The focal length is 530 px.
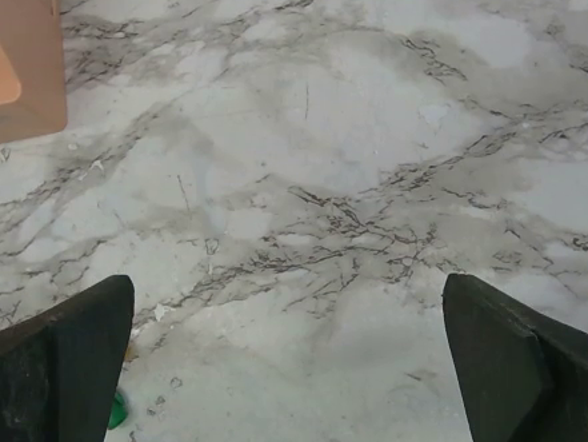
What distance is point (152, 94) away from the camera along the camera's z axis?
30.1 cm

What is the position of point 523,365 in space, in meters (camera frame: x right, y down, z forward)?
(0.042, 0.026, 0.094)

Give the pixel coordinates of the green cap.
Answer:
(119,409)

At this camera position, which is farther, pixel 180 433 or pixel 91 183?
pixel 91 183

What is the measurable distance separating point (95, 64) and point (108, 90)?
1.9cm

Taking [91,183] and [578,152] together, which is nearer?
[578,152]

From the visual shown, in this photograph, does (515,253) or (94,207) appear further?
(94,207)

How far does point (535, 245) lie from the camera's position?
25.8cm

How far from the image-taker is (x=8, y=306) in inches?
11.34

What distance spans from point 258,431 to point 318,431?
1.17 inches

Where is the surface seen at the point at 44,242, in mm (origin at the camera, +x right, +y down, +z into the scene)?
(-137, 12, 292)

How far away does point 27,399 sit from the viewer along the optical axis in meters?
0.094

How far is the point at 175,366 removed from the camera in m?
0.270

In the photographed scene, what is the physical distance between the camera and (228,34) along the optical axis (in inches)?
11.89

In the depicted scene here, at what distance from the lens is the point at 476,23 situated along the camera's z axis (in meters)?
0.284

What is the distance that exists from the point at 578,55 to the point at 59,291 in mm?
306

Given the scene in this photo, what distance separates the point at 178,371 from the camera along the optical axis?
269 mm

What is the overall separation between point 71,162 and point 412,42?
202 millimetres
